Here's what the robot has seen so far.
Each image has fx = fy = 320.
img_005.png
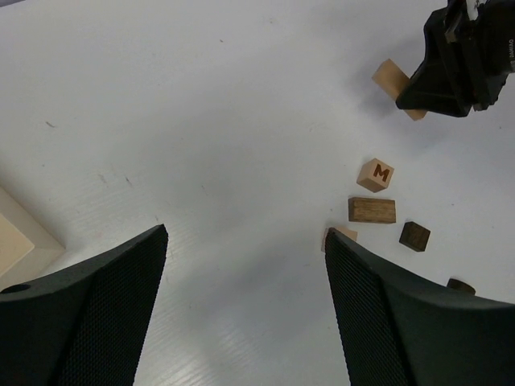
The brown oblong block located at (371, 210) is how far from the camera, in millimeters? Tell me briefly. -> Maybe 398 mm.
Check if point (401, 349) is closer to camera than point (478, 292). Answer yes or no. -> Yes
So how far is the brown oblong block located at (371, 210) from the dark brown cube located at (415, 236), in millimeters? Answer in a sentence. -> It's about 68 mm.
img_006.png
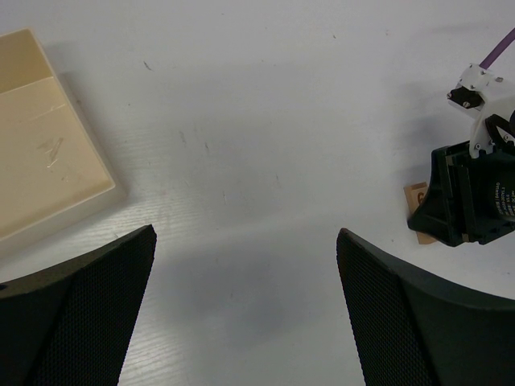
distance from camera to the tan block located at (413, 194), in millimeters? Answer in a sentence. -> Its depth is about 380 mm.
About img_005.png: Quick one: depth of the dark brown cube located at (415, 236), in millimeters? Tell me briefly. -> Maybe 403 mm.
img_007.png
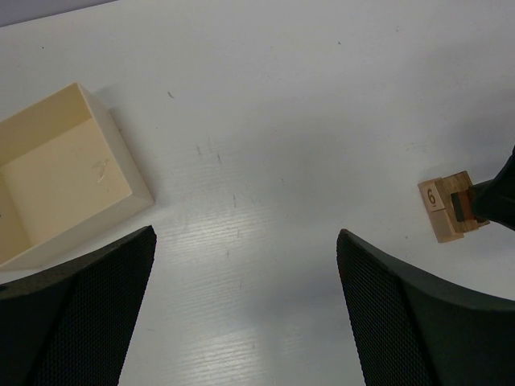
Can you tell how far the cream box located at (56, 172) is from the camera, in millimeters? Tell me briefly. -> Roughly 403 mm from the viewpoint.
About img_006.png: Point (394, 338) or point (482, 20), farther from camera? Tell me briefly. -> Looks like point (482, 20).
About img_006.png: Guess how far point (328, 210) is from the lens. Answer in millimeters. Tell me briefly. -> Approximately 370 mm.
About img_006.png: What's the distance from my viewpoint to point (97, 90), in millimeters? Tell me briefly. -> 327 mm from the camera.
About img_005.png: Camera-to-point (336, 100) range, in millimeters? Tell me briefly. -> Roughly 440 mm.
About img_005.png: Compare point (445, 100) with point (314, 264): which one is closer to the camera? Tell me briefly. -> Going with point (445, 100).
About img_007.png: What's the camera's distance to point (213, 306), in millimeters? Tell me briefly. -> 370 mm from the camera.
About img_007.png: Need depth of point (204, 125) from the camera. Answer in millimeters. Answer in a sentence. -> Its depth is about 410 mm.
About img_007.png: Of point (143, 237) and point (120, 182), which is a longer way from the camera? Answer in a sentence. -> The more distant is point (120, 182).
